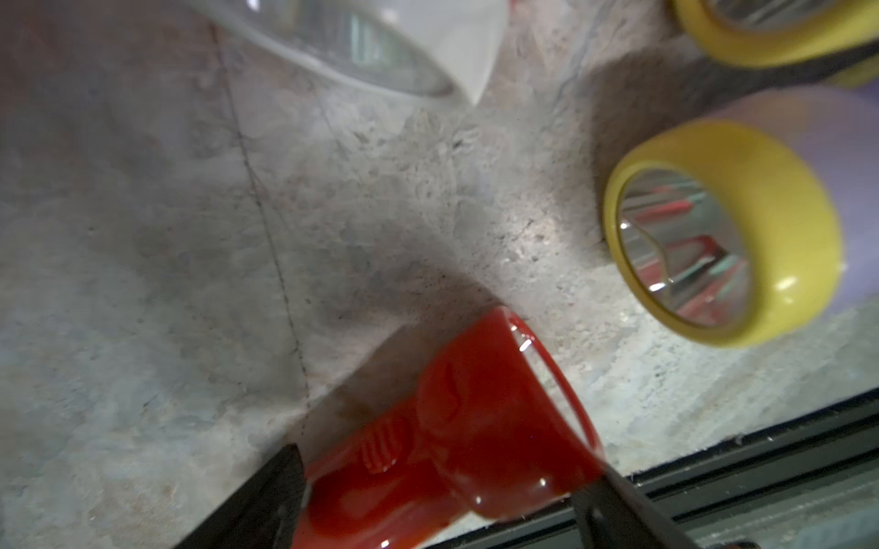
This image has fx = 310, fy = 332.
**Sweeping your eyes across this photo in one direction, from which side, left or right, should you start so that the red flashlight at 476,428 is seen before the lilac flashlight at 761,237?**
left

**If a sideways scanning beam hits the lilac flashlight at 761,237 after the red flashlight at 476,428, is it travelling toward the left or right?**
right

